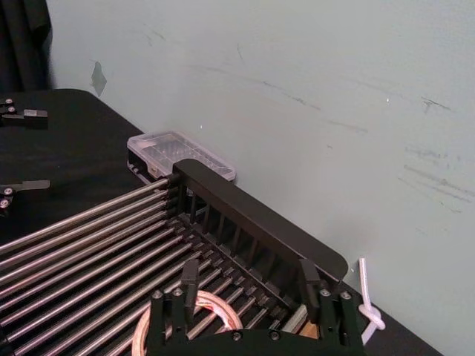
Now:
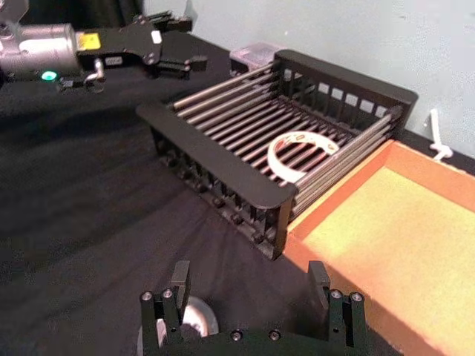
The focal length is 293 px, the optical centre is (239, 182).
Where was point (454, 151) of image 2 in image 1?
[386, 317]
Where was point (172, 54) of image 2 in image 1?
[63, 124]
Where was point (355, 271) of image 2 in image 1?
out of view
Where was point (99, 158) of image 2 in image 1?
out of view
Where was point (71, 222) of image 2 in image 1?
out of view
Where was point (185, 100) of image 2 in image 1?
[2, 247]
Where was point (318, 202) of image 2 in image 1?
out of view
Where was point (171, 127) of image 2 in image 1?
out of view
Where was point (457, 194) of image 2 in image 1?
out of view
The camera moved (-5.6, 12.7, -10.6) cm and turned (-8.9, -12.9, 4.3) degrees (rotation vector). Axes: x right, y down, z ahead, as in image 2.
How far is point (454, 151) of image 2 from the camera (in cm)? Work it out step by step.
Same point in image 1: (386, 317)
Lens distortion: small
With the camera's turn undone = (386, 317) rotated by (8.9, 12.9, -4.3) degrees = (478, 266)
Disparity in y = 266 - 151 = 115 px
Pixels from centre = 266 - 182 = 84 px
Depth = (focal length × move down - pixels from centre × move ahead) / disparity = (293 × 12.7 - 84 × (-10.6)) / 115 = (3721.1 - (-890.4)) / 115 = 4611.5 / 115 = 40.1 cm
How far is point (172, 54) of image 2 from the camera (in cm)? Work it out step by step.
Same point in image 1: (63, 124)
Lens distortion: small
With the camera's turn undone = (63, 124) rotated by (8.9, 12.9, -4.3) degrees = (134, 94)
Disparity in y = 94 - 54 = 40 px
Pixels from centre = 94 - 182 = -88 px
Depth = (focal length × move down - pixels from centre × move ahead) / disparity = (293 × 12.7 - (-88) × (-10.6)) / 40 = (3721.1 - 932.8) / 40 = 2788.3 / 40 = 69.7 cm
